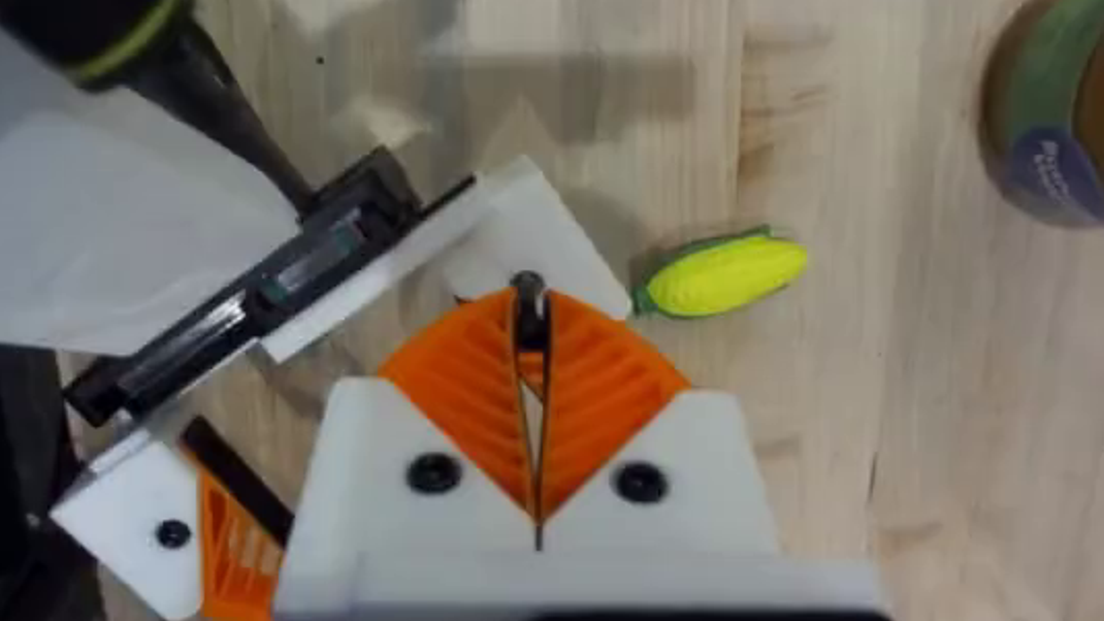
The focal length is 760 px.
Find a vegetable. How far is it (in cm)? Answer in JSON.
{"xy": [723, 277], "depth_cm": 37.9}
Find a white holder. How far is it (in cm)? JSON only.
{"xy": [514, 234], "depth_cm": 20.8}
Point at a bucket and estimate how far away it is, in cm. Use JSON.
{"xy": [1088, 91], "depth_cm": 31.2}
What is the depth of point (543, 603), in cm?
9.5
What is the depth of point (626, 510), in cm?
11.7
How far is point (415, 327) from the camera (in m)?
0.407
